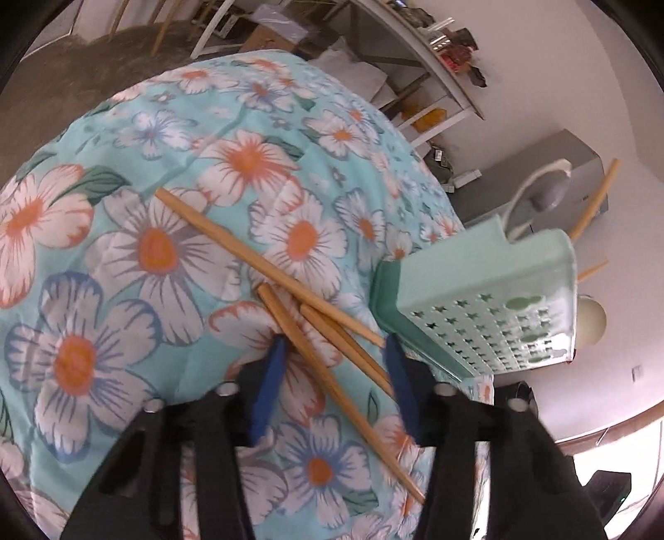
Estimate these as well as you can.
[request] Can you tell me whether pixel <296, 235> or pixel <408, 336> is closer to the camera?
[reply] pixel <296, 235>
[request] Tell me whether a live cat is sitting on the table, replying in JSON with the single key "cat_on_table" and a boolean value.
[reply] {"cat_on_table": false}
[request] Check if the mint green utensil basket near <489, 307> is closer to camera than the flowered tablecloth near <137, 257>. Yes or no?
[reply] no
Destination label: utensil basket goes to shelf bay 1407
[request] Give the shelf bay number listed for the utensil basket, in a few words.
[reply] Shelf bay 1407
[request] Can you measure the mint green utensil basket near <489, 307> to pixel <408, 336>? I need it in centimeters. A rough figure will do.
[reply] 7 centimeters
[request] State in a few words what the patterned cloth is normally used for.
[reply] Covering a table
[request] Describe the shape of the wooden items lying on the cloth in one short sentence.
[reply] They are long, thin and straight, like sticks.
